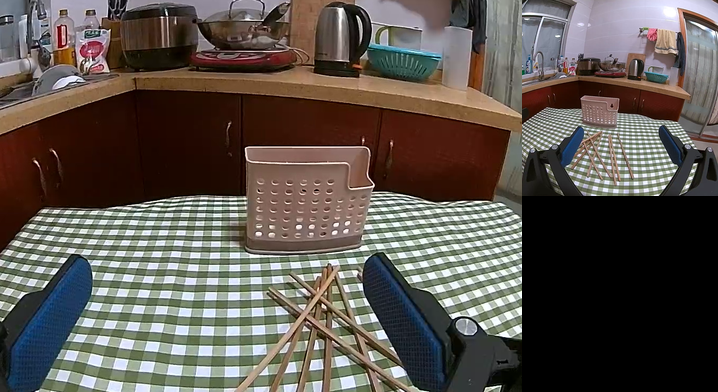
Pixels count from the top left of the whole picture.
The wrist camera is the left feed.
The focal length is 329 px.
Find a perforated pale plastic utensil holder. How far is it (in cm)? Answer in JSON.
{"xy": [307, 207], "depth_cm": 43.9}
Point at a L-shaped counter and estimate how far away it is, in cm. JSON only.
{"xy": [282, 86], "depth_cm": 79.9}
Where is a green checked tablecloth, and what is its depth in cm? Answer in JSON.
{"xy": [165, 281], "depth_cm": 41.7}
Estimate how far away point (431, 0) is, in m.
0.985
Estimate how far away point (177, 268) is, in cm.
44.3
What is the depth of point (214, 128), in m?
0.928
